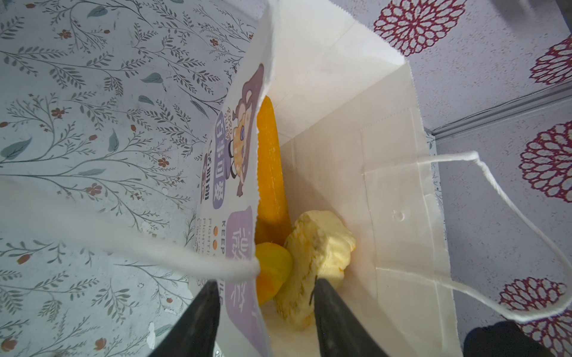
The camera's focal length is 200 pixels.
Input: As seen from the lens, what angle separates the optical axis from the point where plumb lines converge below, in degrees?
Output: Around 34°
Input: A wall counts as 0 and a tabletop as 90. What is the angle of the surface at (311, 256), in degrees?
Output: Around 3°
